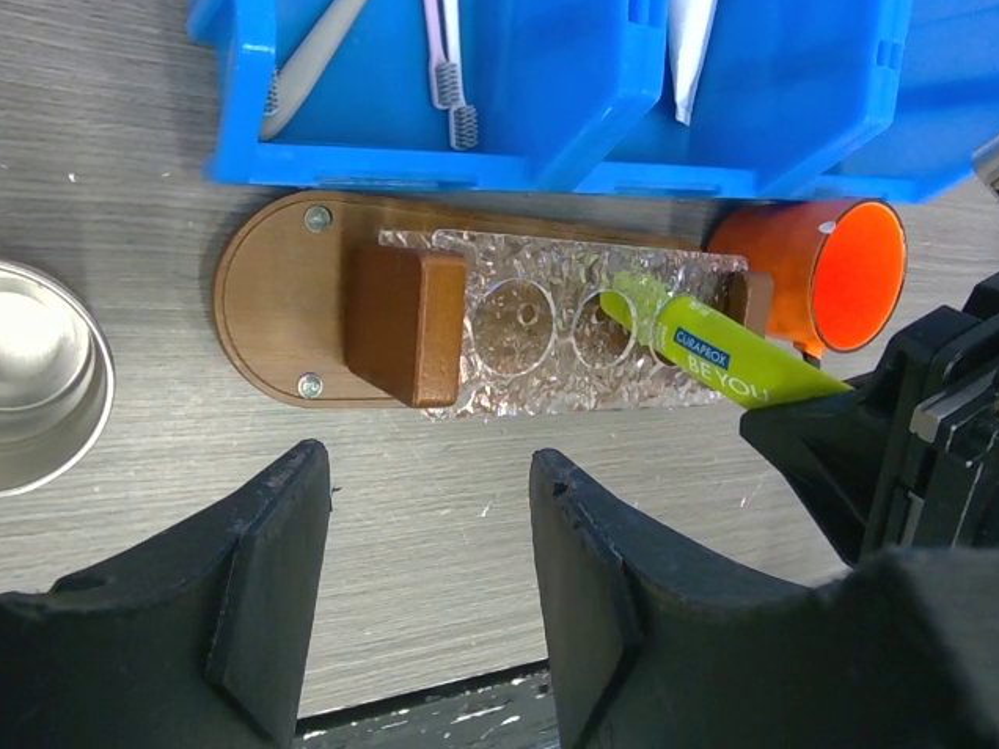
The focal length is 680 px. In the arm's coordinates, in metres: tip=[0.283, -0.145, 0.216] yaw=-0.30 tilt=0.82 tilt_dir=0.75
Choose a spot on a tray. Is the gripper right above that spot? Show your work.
Tray: at (275, 294)
Where the gripper would land: (250, 353)
Error right in the picture ≈ 0.012 m
Error up in the picture ≈ 0.026 m
Picture right, in the arm's axes = (cos(yaw), sin(yaw)) = (cos(-0.30), sin(-0.30)) = (0.955, -0.296)
Picture up, in the arm's axes = (-sin(yaw), cos(yaw)) = (0.296, 0.955)
Move = error right * picture right + error up * picture up = 0.012 * (0.955, -0.296) + 0.026 * (0.296, 0.955) = (0.019, 0.021) m
Target = tip + move = (0.283, -0.145) + (0.019, 0.021) = (0.302, -0.124) m
Distance to move = sqrt(0.019^2 + 0.021^2) = 0.028 m
Lined up (within 0.02 m)? 0.028 >= 0.02, so no
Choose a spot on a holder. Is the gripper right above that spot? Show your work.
Holder: at (526, 325)
Where the gripper would land: (250, 353)
Error right in the picture ≈ 0.099 m
Error up in the picture ≈ 0.014 m
Picture right, in the arm's axes = (cos(yaw), sin(yaw)) = (cos(-0.30), sin(-0.30)) = (0.955, -0.296)
Picture up, in the arm's axes = (-sin(yaw), cos(yaw)) = (0.296, 0.955)
Move = error right * picture right + error up * picture up = 0.099 * (0.955, -0.296) + 0.014 * (0.296, 0.955) = (0.099, -0.016) m
Target = tip + move = (0.283, -0.145) + (0.099, -0.016) = (0.382, -0.161) m
Distance to move = sqrt(0.099^2 + (-0.016)^2) = 0.100 m
Lined up (within 0.02 m)? 0.100 >= 0.02, so no
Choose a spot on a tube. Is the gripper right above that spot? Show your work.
Tube: at (715, 349)
Where the gripper would land: (250, 353)
Error right in the picture ≈ 0.174 m
Error up in the picture ≈ 0.003 m
Picture right, in the arm's axes = (cos(yaw), sin(yaw)) = (cos(-0.30), sin(-0.30)) = (0.955, -0.296)
Picture up, in the arm's axes = (-sin(yaw), cos(yaw)) = (0.296, 0.955)
Move = error right * picture right + error up * picture up = 0.174 * (0.955, -0.296) + 0.003 * (0.296, 0.955) = (0.167, -0.049) m
Target = tip + move = (0.283, -0.145) + (0.167, -0.049) = (0.450, -0.194) m
Distance to move = sqrt(0.167^2 + (-0.049)^2) = 0.174 m
Lined up (within 0.02 m)? 0.174 >= 0.02, so no
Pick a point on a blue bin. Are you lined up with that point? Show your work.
Blue bin: at (778, 90)
Where the gripper would land: (250, 353)
Error right in the picture ≈ 0.275 m
Error up in the picture ≈ 0.129 m
Picture right, in the arm's axes = (cos(yaw), sin(yaw)) = (cos(-0.30), sin(-0.30)) = (0.955, -0.296)
Picture up, in the arm's axes = (-sin(yaw), cos(yaw)) = (0.296, 0.955)
Move = error right * picture right + error up * picture up = 0.275 * (0.955, -0.296) + 0.129 * (0.296, 0.955) = (0.301, 0.042) m
Target = tip + move = (0.283, -0.145) + (0.301, 0.042) = (0.584, -0.103) m
Distance to move = sqrt(0.301^2 + 0.042^2) = 0.304 m
Lined up (within 0.02 m)? 0.304 >= 0.02, so no
